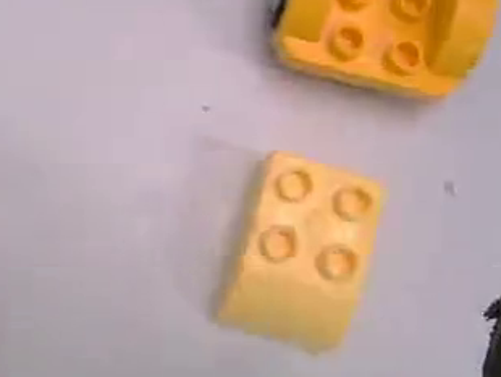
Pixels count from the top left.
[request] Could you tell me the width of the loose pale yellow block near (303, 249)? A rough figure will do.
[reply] The physical width of the loose pale yellow block near (303, 249) comes out to 34 mm.
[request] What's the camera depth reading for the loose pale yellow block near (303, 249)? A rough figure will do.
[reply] The estimated depth of the loose pale yellow block near (303, 249) from the camera is 164 mm.
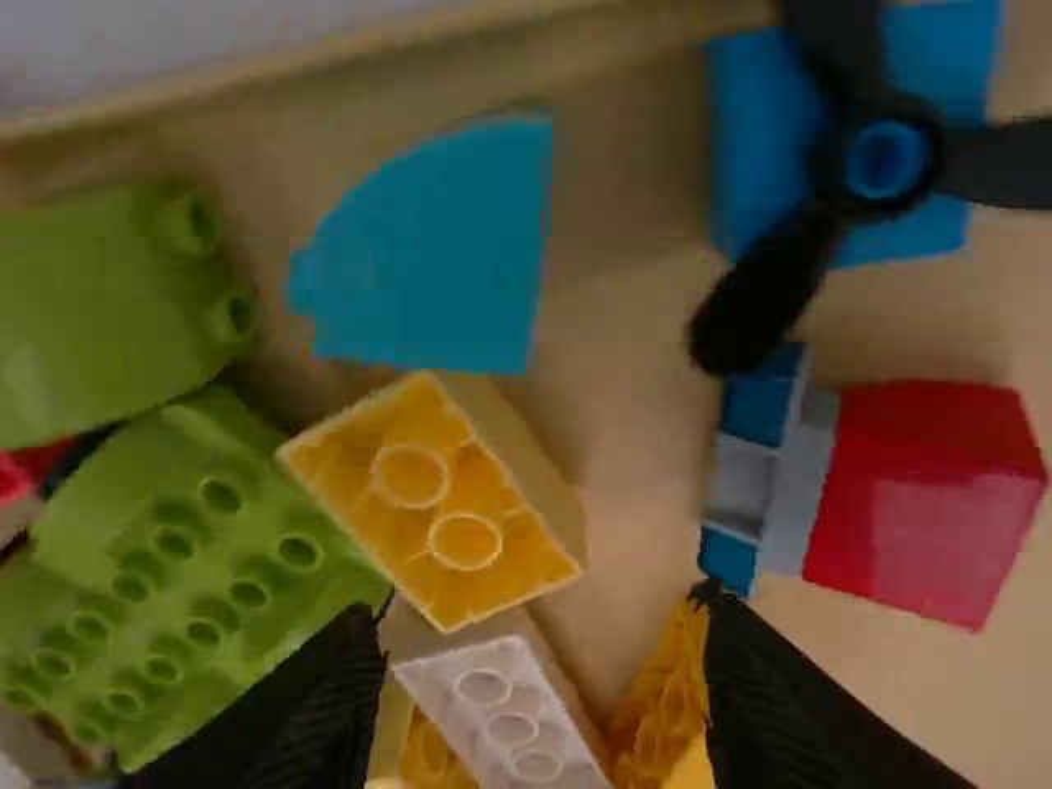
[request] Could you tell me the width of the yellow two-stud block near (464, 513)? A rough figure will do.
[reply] The physical width of the yellow two-stud block near (464, 513) comes out to 36 mm.
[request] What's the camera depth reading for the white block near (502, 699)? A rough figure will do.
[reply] The estimated depth of the white block near (502, 699) from the camera is 150 mm.
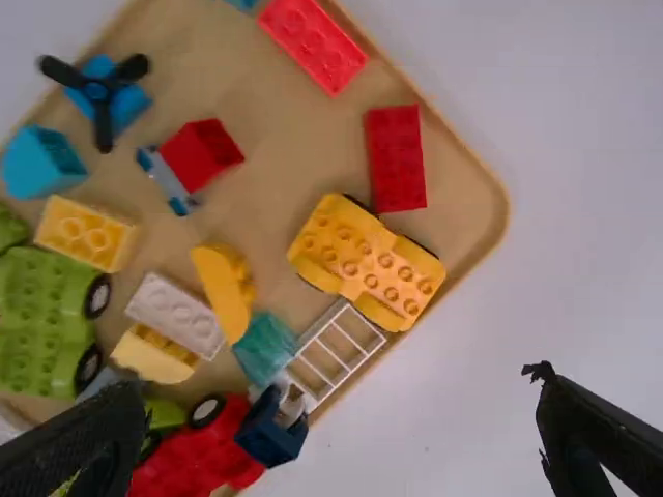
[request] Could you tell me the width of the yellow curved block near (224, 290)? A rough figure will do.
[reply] The physical width of the yellow curved block near (224, 290) comes out to 30 mm.
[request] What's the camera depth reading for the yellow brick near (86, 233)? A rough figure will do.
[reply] The estimated depth of the yellow brick near (86, 233) from the camera is 241 mm.
